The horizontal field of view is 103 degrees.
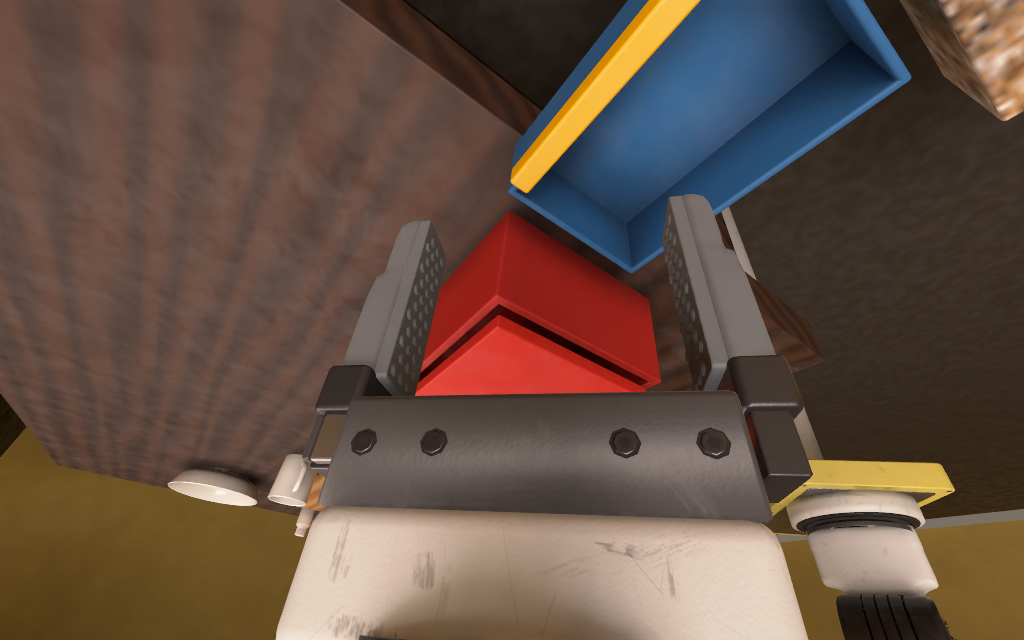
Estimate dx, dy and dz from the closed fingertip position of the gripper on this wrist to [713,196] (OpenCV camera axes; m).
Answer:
(0.125, -0.055, 0.150)

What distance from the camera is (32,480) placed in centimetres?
340.9

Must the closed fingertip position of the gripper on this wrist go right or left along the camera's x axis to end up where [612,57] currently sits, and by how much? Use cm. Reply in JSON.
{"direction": "right", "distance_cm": 3.7}

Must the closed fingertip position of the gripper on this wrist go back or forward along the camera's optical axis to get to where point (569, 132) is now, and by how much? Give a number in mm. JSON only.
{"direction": "forward", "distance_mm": 98}

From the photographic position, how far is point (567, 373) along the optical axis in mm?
338

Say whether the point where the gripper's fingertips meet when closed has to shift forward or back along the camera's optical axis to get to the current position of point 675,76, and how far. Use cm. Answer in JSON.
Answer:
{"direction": "forward", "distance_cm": 13.3}

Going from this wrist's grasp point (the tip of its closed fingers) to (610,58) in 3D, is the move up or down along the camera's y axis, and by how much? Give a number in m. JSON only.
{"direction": "up", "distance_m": 0.098}

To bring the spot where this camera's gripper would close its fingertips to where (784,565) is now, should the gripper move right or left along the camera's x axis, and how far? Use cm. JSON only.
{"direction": "right", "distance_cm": 2.4}

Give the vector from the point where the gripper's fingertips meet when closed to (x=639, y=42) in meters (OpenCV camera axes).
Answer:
(0.048, -0.100, 0.062)

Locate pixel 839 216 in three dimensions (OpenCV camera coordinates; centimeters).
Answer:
(107.8, -34.1, 135.5)

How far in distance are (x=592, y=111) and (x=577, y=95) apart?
11 millimetres

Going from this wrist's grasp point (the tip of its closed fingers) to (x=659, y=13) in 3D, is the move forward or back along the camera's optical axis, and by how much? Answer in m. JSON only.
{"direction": "forward", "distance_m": 0.053}

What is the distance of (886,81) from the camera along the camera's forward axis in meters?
0.208

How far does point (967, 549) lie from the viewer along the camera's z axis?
3.666 m

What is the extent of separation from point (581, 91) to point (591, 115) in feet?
0.041

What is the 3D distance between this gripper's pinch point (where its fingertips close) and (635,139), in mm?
210

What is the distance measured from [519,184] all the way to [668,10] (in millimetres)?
110

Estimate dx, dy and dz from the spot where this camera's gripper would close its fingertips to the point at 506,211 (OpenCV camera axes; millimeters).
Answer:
(-16, -67, 233)

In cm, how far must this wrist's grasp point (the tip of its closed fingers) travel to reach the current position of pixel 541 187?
18.2

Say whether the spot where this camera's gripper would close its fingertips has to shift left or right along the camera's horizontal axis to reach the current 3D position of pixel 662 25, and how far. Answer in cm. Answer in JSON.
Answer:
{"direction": "right", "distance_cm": 5.6}
